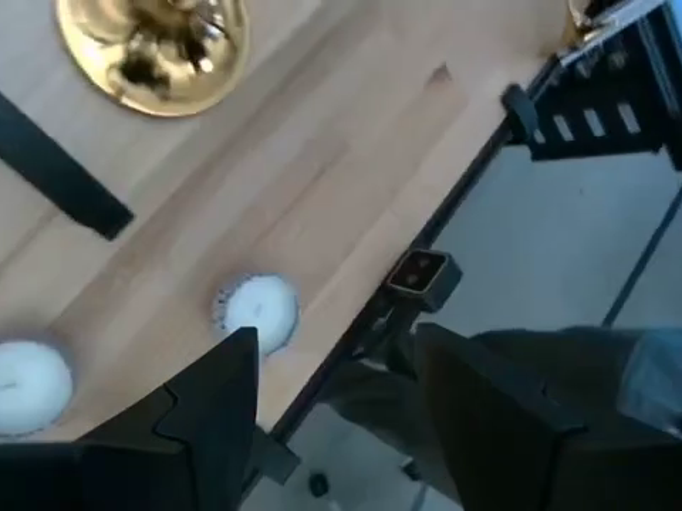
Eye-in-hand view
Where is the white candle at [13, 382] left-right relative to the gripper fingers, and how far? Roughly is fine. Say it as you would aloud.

Left by one hundred sixty-six millimetres.

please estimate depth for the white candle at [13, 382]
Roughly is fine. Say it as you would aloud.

Two hundred fifty-five millimetres.

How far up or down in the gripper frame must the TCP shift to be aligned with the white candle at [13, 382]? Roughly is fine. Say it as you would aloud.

Down by ninety-six millimetres.

